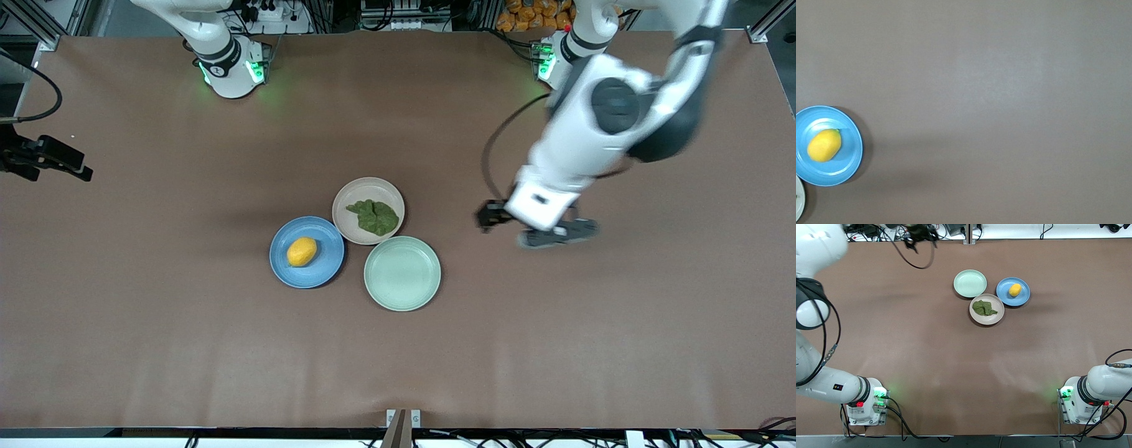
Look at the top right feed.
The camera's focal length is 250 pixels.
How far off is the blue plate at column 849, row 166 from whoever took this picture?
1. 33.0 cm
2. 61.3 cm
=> 2
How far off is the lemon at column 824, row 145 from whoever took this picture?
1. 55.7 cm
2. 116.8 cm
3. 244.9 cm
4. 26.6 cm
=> 1
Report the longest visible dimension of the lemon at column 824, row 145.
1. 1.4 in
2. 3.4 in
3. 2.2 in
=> 2
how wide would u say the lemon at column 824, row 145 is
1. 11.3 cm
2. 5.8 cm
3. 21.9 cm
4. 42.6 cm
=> 2
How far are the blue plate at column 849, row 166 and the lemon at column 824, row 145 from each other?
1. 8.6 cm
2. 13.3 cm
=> 1
